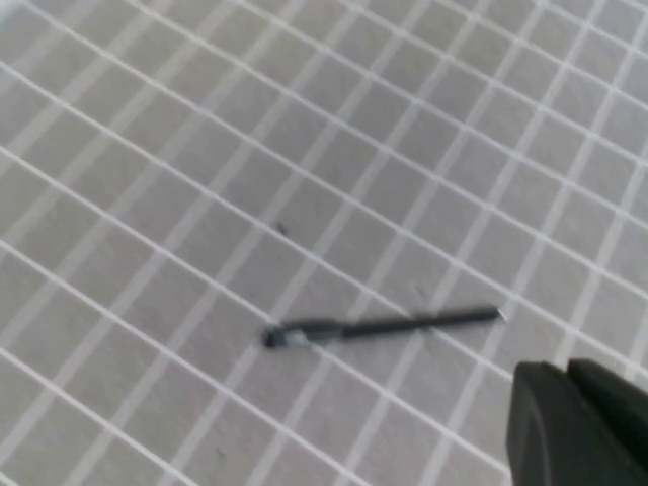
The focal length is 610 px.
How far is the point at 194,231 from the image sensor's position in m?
0.369

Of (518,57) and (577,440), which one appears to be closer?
(577,440)

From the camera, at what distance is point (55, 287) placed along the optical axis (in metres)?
0.342

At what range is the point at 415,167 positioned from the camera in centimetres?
40.9

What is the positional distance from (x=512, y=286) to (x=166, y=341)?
21.0 cm

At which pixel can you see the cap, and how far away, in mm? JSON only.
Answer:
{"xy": [316, 329], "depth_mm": 350}

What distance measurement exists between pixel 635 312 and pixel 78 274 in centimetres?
33.5

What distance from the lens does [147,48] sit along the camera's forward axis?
41.9 cm

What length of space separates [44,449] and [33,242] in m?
0.116

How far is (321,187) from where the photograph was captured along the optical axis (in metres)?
0.393

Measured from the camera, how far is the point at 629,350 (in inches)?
14.55

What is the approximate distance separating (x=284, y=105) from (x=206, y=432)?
21.9 centimetres

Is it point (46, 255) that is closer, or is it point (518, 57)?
point (46, 255)

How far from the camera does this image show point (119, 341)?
1.096 feet

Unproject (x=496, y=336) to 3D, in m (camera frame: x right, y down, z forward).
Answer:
(0.104, 0.051, 0.364)

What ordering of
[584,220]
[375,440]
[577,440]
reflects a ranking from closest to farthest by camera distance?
[577,440] → [375,440] → [584,220]

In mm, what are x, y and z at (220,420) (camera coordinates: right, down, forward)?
(-53, 89, 322)

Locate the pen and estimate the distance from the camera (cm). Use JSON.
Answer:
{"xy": [390, 326], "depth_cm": 35.4}

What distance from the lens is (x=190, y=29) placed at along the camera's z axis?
16.93 inches
